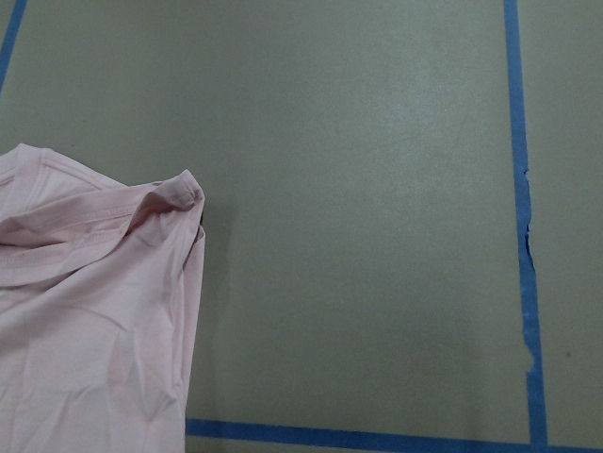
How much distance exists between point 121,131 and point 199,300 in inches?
5.65

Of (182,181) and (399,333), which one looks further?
(182,181)

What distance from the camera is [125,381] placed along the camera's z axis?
0.910 ft

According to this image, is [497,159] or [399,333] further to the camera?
[497,159]

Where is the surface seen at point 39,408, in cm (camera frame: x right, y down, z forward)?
(-16.6, 11.5, 27.4)

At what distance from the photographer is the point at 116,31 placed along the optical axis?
352mm

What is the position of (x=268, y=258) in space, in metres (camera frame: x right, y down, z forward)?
(-0.023, 0.022, 0.294)

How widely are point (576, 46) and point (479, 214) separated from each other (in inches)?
6.07

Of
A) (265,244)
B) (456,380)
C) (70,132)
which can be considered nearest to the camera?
(456,380)

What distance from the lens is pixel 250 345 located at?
0.917ft

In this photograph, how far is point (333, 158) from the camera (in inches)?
12.24

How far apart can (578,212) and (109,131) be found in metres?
0.337

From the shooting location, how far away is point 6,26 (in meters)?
0.361

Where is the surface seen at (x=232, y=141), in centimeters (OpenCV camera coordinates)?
(-5.2, -6.2, 31.9)

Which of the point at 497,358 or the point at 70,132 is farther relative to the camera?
the point at 70,132

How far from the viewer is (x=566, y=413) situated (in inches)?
10.13

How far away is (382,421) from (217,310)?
0.406 feet

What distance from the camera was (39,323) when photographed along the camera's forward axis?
29.1 cm

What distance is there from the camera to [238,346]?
11.01 inches

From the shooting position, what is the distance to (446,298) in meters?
0.280

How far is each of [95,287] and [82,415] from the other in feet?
0.264

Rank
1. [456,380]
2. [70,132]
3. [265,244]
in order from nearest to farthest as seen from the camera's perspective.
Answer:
[456,380]
[265,244]
[70,132]

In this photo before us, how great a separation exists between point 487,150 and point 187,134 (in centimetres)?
21.6
